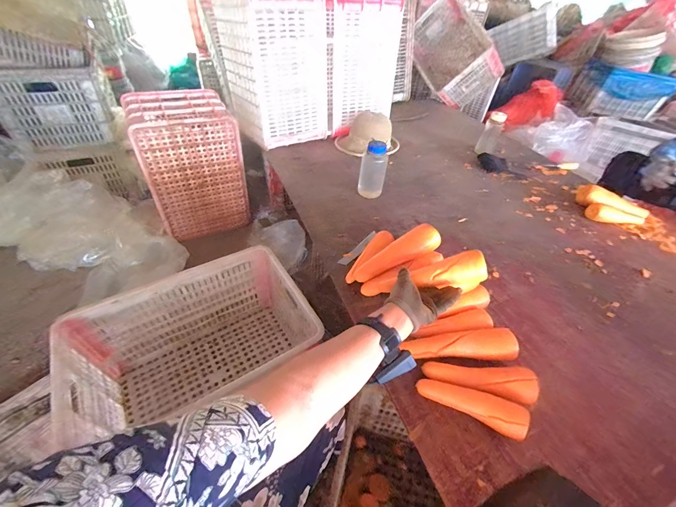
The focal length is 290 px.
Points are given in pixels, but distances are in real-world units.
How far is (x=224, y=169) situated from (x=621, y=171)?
5.254ft

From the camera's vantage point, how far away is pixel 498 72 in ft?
5.255

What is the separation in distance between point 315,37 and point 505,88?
1.919 m

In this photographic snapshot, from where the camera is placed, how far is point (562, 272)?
782 millimetres

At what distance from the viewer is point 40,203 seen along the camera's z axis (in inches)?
38.42

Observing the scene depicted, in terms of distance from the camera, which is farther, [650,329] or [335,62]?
[335,62]

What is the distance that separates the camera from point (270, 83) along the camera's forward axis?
1.062 m

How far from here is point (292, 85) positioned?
3.638 feet

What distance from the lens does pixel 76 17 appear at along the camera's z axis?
100.9 centimetres

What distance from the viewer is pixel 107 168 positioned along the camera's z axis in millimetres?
1236

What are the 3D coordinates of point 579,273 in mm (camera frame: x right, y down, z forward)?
(640, 54, 781)

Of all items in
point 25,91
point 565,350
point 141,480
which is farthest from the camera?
point 25,91

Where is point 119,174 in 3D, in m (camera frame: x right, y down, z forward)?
(-0.953, -0.344, 1.282)

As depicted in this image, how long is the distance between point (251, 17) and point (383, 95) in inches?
23.17

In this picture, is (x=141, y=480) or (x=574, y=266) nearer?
(x=141, y=480)

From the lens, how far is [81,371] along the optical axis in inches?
25.32

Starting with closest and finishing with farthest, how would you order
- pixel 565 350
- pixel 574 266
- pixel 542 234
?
1. pixel 565 350
2. pixel 574 266
3. pixel 542 234

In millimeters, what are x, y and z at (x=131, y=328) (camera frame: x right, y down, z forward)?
(-548, 201, 781)

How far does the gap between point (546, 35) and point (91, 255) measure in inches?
114.78

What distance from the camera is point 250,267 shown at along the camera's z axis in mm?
876

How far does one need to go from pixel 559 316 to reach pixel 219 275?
2.818 ft

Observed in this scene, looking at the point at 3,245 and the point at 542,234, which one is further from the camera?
the point at 3,245

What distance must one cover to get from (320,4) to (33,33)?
0.962 metres
